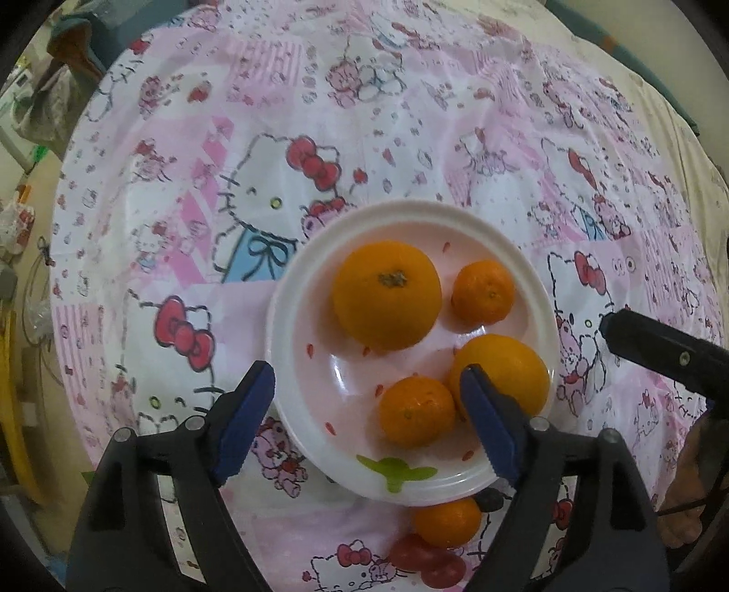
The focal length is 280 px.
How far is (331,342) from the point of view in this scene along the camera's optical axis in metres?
0.17

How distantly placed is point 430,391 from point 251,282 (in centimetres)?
12.5

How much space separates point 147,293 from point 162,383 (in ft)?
0.18

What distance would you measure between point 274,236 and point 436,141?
0.549 ft

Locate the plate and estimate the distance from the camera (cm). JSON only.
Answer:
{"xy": [292, 364], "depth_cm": 15.1}

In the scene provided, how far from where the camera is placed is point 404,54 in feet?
0.87

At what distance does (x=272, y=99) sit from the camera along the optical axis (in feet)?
0.72

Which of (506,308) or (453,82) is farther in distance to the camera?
(453,82)

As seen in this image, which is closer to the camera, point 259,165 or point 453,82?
point 259,165

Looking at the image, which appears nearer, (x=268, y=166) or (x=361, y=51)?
(x=268, y=166)

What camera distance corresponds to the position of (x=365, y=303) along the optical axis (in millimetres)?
140

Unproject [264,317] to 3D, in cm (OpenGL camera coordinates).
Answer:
(-6.2, -1.5, -16.3)

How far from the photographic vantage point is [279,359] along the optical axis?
146 millimetres

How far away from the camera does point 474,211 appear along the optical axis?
21.3 centimetres

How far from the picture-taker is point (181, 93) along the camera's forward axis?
0.19 m

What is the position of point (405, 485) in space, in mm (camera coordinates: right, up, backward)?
(23, -112, -134)

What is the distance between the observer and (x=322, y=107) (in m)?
0.23

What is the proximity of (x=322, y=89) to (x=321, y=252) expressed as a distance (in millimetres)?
201
